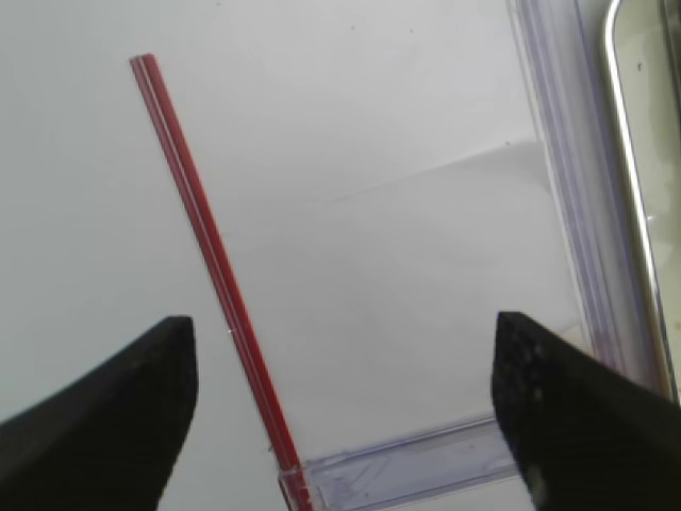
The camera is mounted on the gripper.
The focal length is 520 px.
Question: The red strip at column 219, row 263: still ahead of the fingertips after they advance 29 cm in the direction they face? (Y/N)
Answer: N

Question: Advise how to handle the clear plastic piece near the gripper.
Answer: Grip it lightly by the edges.

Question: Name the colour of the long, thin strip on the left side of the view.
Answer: The long, thin strip is dark red.

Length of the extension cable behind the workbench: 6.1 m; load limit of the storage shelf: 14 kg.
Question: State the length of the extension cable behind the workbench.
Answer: The extension cable behind the workbench is 6.1 m long.

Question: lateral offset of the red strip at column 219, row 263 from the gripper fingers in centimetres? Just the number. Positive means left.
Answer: 5.8

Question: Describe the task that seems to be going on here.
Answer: The gripper seems to be positioned to handle a long, thin strip lying on a pale surface.

